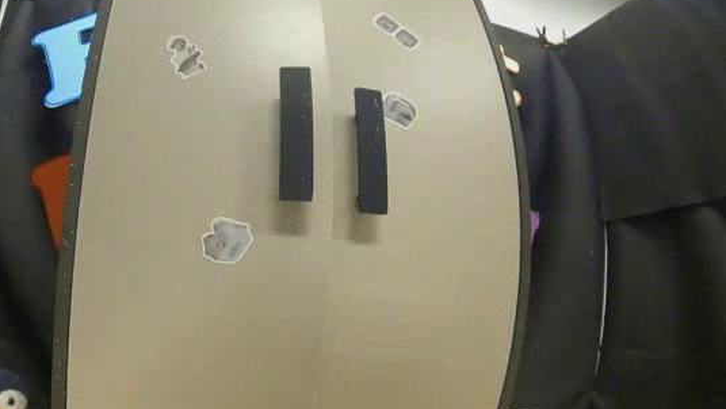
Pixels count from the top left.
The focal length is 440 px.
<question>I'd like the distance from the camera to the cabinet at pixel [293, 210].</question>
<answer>39.9cm</answer>
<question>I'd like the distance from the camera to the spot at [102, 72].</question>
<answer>40.4cm</answer>
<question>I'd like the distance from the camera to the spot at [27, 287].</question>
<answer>79.8cm</answer>
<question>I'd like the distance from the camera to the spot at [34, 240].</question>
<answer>81.9cm</answer>
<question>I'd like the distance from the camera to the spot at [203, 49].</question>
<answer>42.3cm</answer>
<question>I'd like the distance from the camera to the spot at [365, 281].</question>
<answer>41.2cm</answer>
